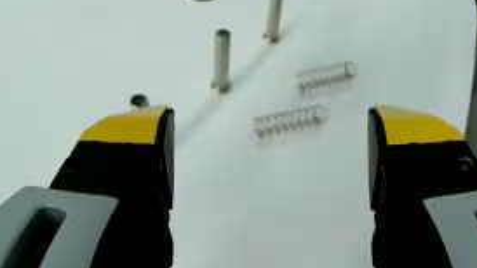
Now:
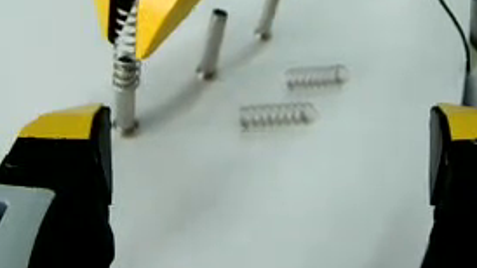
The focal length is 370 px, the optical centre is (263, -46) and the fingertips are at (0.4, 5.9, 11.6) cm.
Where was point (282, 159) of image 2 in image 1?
[296, 165]
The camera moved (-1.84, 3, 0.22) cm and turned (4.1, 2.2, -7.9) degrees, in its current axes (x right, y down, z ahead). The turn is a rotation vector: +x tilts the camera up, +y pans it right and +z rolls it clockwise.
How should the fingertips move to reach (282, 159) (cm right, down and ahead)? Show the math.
In image 1: (296, 165)
Lens distortion: too large to triangulate
Depth by eye ≈ 21.9 cm
Right of the camera ≈ 1.3 cm
Down from the camera ≈ 13.7 cm
From the fingertips = (right, down, depth) − fingertips = (1.3, 13.7, 21.9) − (0.4, 5.9, 11.6) = (0.9, 7.8, 10.3) cm
Is that point where the fingertips would close? no
